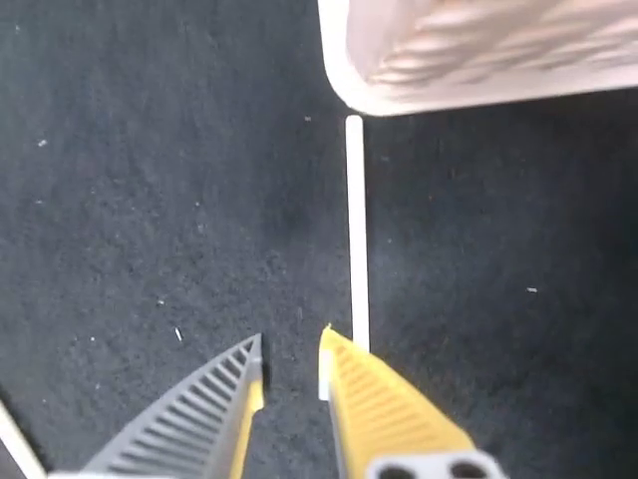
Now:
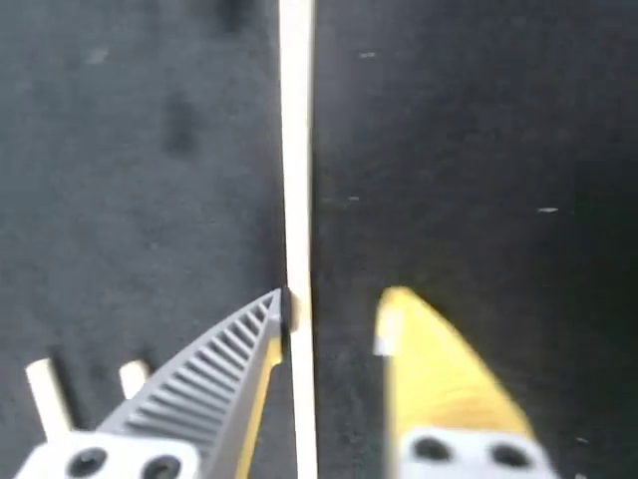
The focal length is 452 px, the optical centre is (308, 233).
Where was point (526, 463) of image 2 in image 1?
on the gripper
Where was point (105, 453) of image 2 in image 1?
out of view
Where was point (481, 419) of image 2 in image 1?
on the gripper
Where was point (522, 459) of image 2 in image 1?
on the gripper
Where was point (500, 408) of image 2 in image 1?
on the gripper
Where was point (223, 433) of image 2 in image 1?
on the gripper
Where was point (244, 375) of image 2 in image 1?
on the gripper
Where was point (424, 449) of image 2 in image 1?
on the gripper
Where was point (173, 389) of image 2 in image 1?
on the gripper
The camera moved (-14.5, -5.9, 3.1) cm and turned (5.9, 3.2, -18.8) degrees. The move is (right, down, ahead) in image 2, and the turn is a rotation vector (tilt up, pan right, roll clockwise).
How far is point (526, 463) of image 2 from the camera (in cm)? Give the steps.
Same point in image 1: it moves with the camera, so can't triangulate
Depth by eye ~ 7.3 cm
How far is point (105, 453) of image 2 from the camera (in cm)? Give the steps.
Same point in image 1: out of view, so can't triangulate
Depth by eye ~ 7.2 cm
